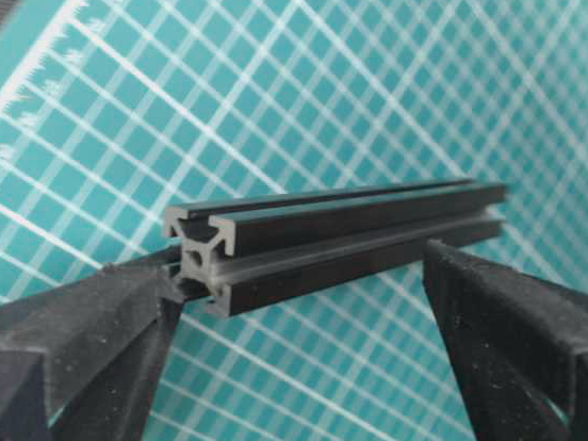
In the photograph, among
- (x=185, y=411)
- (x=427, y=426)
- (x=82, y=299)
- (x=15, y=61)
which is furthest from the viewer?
(x=427, y=426)

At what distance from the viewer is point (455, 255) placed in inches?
5.44

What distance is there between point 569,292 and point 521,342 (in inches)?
0.64

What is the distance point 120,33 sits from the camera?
172mm

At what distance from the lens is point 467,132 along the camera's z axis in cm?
24.2

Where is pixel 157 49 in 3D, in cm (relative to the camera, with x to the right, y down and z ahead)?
(-3.5, -4.4, 17.8)

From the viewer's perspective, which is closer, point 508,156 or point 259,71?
point 259,71

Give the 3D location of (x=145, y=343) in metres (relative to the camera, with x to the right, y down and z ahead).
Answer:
(-0.028, 0.023, 0.131)

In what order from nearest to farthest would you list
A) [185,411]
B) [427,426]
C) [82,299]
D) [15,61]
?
[82,299] → [15,61] → [185,411] → [427,426]

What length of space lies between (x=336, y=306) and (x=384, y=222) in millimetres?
61

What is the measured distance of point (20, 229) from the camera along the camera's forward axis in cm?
17.1

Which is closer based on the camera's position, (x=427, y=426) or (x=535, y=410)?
(x=535, y=410)

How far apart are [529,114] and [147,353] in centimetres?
18.3

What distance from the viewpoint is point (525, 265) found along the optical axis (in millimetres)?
279

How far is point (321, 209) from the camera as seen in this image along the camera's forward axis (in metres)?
0.157

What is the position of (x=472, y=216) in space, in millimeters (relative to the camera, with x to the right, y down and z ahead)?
(58, -1, 226)

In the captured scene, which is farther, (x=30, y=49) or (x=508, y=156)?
(x=508, y=156)

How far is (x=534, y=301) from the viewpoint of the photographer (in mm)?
106

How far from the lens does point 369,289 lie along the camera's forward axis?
23.8 cm

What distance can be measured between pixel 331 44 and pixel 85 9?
2.83 inches

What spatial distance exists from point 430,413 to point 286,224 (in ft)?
0.512

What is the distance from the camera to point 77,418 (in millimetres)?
118

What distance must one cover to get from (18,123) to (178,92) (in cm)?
4.1
